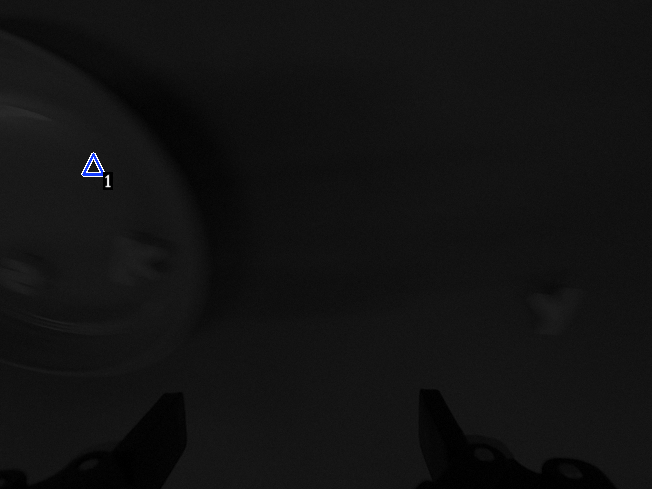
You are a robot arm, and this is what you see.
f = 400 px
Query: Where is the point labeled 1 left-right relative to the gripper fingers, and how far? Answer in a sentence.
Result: The horizontal offset in the image from the tool tip to the point labeled 1 is 4.4 in to the left.
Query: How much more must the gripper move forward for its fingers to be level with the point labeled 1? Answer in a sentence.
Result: The point labeled 1 lies ahead of the gripper tips, along the gripper axis, by 1.8 in.
